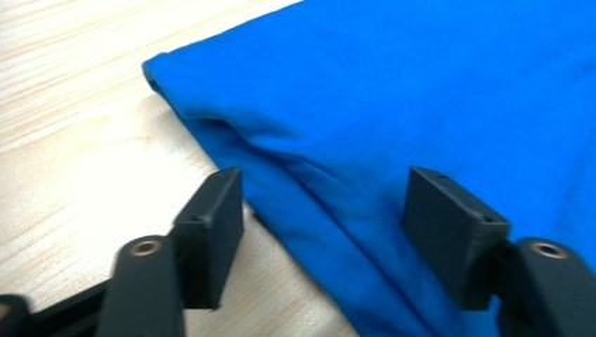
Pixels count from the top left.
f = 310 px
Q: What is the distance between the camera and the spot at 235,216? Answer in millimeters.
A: I'd estimate 84mm.
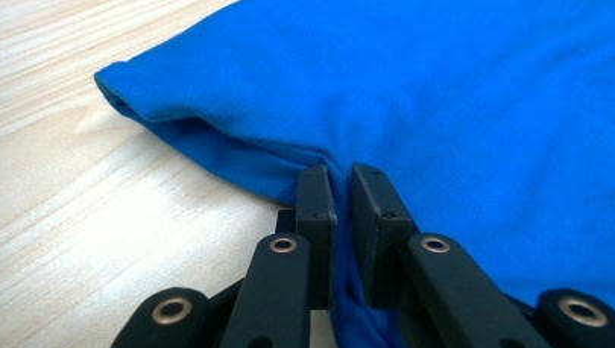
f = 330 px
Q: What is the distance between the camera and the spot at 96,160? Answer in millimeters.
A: I'd estimate 120mm.
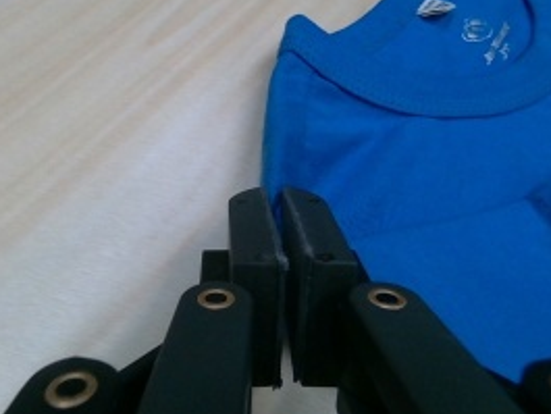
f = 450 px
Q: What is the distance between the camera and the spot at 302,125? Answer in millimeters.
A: I'd estimate 131mm.
